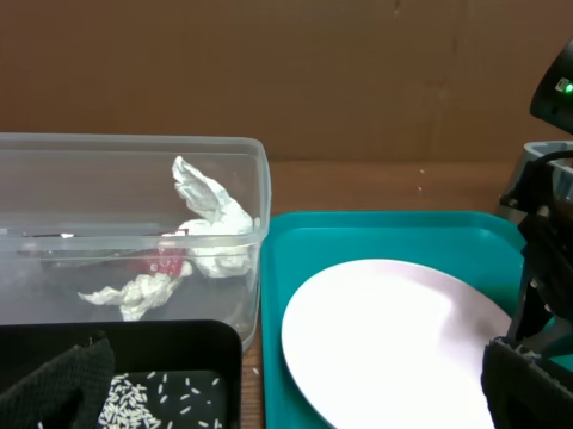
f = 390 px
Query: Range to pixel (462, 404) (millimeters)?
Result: 250
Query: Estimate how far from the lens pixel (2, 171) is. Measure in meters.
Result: 0.390
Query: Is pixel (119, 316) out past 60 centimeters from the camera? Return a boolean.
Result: false
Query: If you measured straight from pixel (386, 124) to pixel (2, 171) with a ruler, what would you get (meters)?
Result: 0.500
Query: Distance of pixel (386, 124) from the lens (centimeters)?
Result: 60.9
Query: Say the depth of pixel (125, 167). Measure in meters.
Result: 0.399
